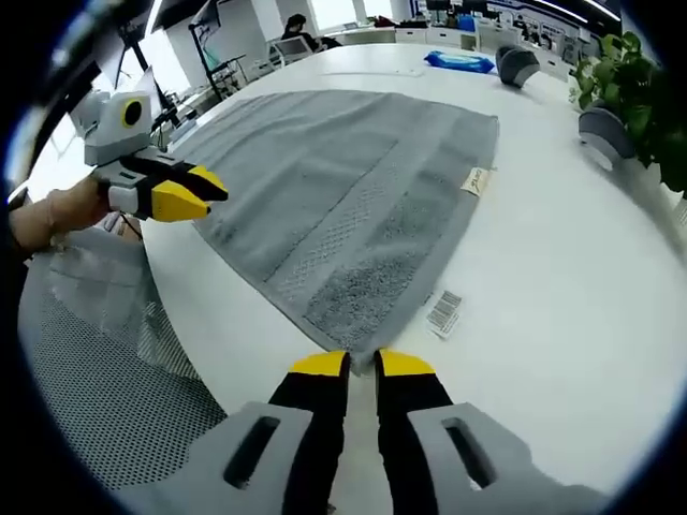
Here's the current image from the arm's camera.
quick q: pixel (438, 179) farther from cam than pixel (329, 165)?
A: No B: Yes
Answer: A
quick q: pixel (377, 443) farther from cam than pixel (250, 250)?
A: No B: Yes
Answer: A
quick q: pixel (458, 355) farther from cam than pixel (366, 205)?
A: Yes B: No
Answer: B
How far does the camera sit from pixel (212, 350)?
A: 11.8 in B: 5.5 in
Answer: B
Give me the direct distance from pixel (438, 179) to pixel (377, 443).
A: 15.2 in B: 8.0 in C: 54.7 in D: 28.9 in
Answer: B
